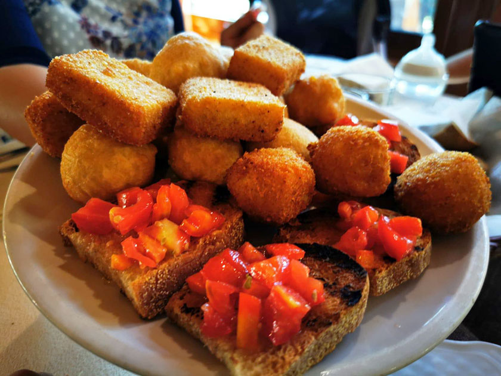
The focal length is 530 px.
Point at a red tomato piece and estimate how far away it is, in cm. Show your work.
Pixel: (248, 321)
Opposite edges: (248, 294), (248, 349)
Size in the image = 349 - 294 = 55 px
Actual size: about 2.1 cm
Distance from the camera = focal length * actual size / size in the image = 530 * 2.1 / 55 = 20.2 cm
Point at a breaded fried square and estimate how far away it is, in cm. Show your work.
Pixel: (111, 96)
Opposite edges: (49, 65), (168, 123)
Size in the image = sqrt((168 - 49)^2 + (123 - 65)^2) = 132 px
Actual size: about 6.3 cm
Distance from the camera = focal length * actual size / size in the image = 530 * 6.3 / 132 = 25.3 cm
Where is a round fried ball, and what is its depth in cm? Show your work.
Pixel: (444, 191)
Opposite edges: (395, 186), (491, 196)
Size in the image = sqrt((491 - 395)^2 + (196 - 186)^2) = 97 px
Actual size: about 4.7 cm
Distance from the camera = focal length * actual size / size in the image = 530 * 4.7 / 97 = 25.7 cm
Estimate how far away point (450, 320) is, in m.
0.22
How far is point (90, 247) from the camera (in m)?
0.24
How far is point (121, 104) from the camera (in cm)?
24.9
